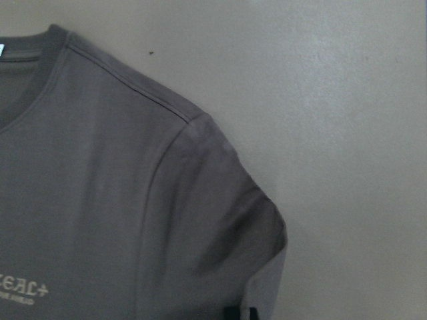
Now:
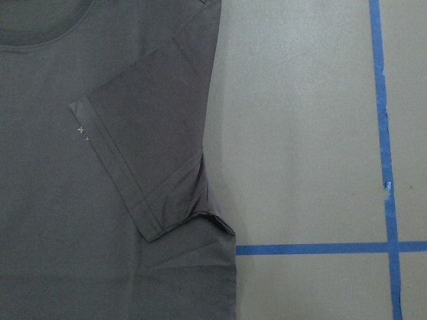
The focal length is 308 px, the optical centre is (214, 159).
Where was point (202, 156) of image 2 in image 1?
out of view
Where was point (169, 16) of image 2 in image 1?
[137, 132]
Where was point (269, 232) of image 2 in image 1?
out of view
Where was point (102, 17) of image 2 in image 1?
[48, 120]
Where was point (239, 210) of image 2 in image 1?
out of view
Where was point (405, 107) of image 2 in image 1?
out of view
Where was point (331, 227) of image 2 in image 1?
out of view
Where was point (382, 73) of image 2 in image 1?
out of view
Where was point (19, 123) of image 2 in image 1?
out of view
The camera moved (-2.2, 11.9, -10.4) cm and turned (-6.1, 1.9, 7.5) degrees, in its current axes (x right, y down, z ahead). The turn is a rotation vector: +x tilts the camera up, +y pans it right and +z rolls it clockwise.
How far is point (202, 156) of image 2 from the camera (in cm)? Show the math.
Same point in image 1: out of view, so can't triangulate
Estimated depth ~ 32.0 cm
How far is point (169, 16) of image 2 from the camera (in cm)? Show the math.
Same point in image 1: (137, 132)
Lens distortion: small
Without the rotation = (137, 132) rotated by (6.1, -1.9, -7.5) degrees = (120, 109)
Disparity in y = 109 - 16 = 93 px
Pixels from centre = 109 - 159 = -50 px
Depth = (focal length * move down - pixels from centre * move ahead) / disparity = (308 * 11.9 - (-50) * (-10.4)) / 93 = (3665.2 - 520) / 93 = 3145.2 / 93 = 33.8 cm
